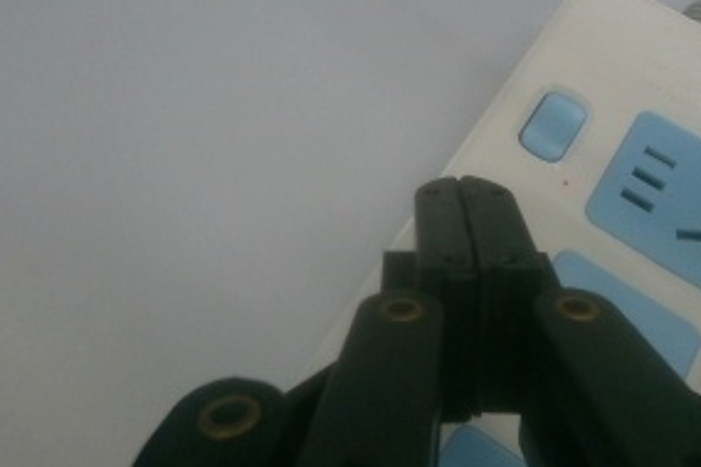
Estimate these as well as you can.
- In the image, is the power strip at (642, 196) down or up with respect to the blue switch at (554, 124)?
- down
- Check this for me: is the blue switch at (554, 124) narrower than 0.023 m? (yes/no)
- yes
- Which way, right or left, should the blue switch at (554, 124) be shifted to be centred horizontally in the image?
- left
